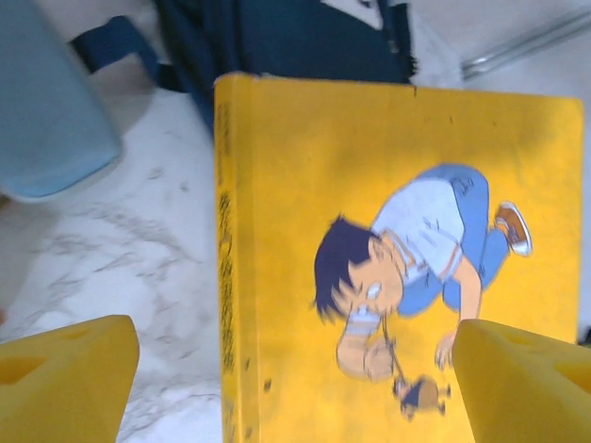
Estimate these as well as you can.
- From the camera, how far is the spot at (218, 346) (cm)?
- Approximately 30.3 centimeters.
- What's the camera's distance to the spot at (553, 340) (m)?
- Approximately 0.078 meters.
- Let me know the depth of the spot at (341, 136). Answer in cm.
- Approximately 13.0 centimeters.
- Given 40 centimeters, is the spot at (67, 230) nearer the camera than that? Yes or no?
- Yes.
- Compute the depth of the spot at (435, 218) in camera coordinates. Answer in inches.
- Approximately 5.5 inches.
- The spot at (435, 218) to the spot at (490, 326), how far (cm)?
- Approximately 6.2 centimeters.
